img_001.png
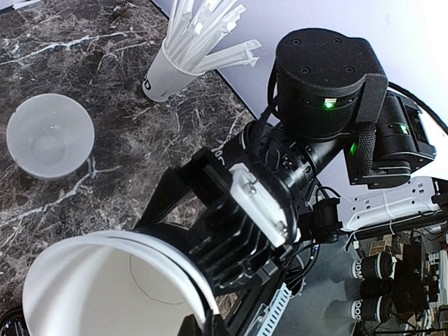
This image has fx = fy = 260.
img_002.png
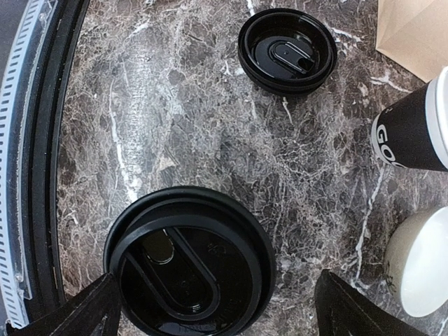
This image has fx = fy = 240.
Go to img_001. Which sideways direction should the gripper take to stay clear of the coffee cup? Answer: right
